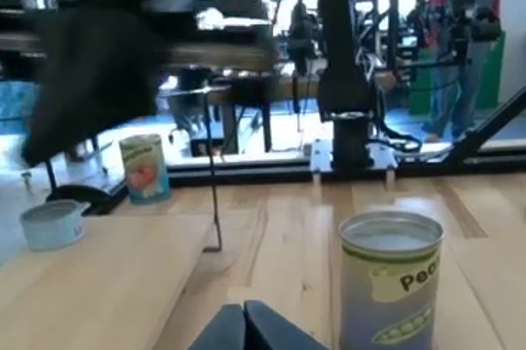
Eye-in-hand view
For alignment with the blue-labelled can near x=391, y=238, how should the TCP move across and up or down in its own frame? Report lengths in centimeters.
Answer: 11.9 centimeters right / 4.9 centimeters down.
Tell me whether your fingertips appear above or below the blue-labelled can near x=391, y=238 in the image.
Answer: Below.
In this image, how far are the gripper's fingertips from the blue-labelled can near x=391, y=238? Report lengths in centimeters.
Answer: ~23.4 centimeters.
